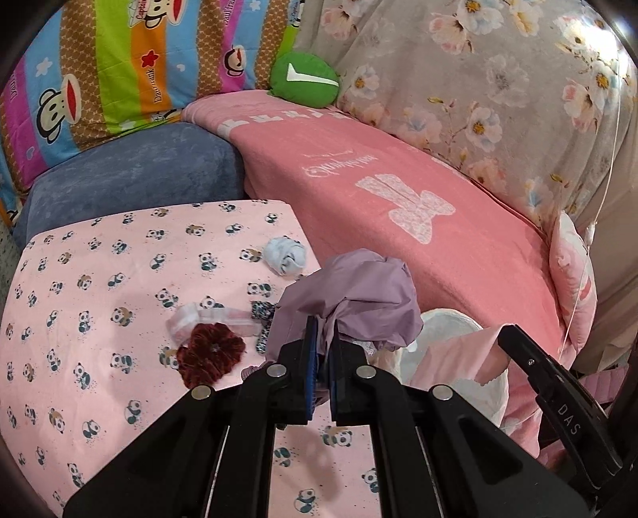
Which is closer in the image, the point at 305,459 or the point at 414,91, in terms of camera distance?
the point at 305,459

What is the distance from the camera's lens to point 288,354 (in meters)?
0.088

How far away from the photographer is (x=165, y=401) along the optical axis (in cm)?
20.0

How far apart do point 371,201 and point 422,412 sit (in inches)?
18.63

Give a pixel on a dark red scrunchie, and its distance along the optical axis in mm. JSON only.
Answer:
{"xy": [211, 353], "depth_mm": 238}

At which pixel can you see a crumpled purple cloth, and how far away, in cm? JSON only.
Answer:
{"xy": [351, 299], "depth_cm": 12.4}

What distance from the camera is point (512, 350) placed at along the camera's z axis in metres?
0.123

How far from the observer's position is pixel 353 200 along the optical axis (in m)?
0.491

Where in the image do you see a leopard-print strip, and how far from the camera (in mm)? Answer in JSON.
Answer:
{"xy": [262, 314], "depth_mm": 292}

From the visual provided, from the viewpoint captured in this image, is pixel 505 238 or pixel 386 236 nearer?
pixel 386 236

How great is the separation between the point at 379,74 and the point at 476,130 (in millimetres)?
481

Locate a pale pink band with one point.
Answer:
(207,319)

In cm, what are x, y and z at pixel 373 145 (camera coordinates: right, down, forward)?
(17.4, -41.1, 78.9)

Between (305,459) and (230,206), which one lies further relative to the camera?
(230,206)

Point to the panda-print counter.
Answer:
[100, 279]

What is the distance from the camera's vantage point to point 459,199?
0.667m

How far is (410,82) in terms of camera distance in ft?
2.529

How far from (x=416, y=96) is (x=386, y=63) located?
0.202 meters

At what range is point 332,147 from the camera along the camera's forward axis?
671mm

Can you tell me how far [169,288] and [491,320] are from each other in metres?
0.545

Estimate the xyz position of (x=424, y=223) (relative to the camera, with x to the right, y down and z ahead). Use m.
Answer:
(0.218, -0.083, 0.505)

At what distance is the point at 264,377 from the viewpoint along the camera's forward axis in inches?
2.89
